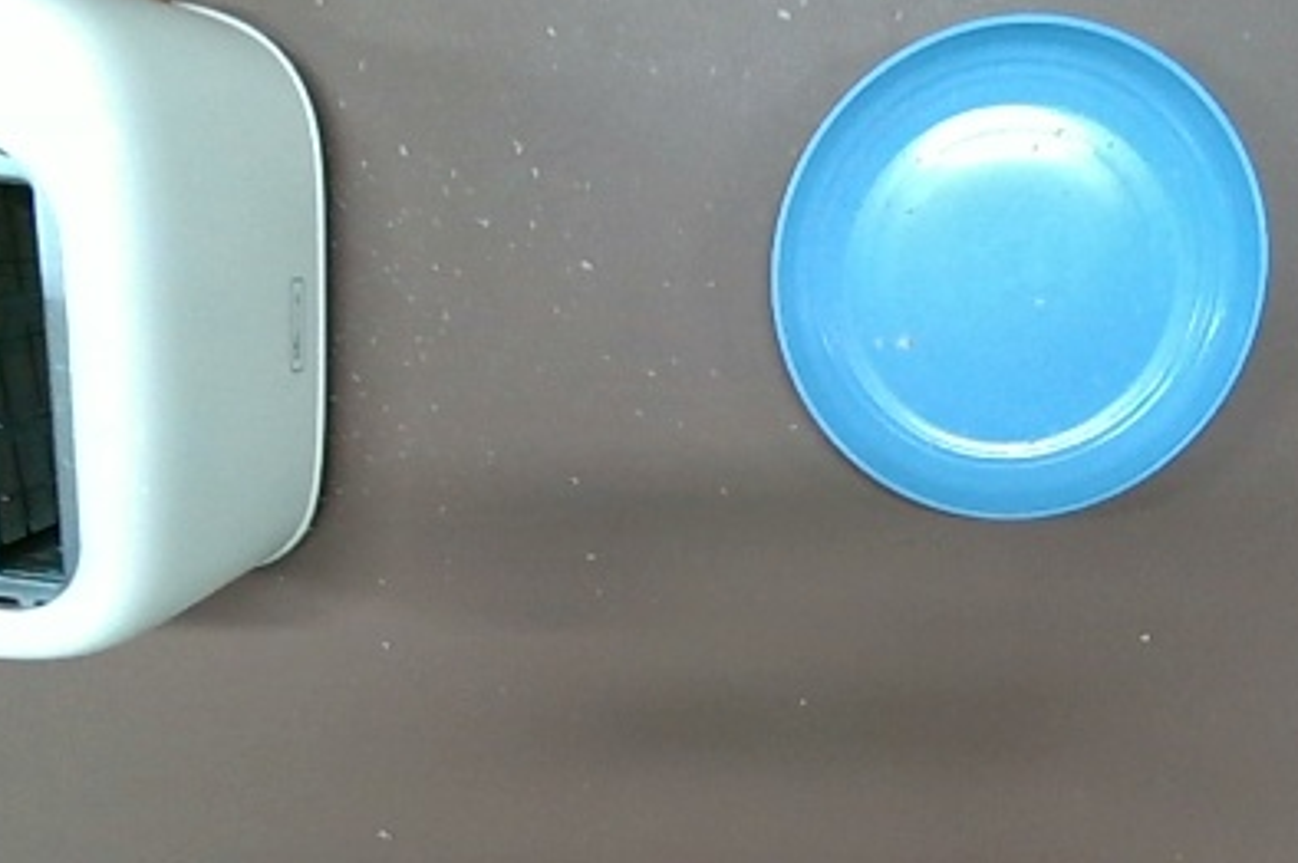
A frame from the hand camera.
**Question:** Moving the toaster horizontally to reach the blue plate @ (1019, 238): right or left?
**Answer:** right

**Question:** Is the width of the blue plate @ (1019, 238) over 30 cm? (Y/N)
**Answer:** N

